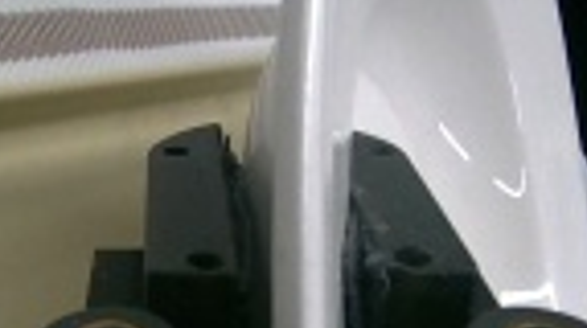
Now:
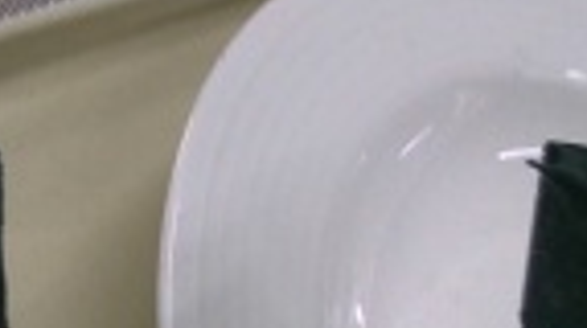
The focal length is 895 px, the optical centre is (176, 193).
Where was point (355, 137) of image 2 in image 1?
hidden
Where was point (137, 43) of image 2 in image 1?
out of view
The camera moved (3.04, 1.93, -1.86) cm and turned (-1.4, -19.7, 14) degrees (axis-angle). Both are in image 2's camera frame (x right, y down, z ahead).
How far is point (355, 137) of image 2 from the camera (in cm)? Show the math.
In image 1: hidden, so can't triangulate
Depth ≈ 15.6 cm
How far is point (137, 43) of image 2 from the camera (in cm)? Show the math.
In image 1: out of view, so can't triangulate
Depth ≈ 19.1 cm
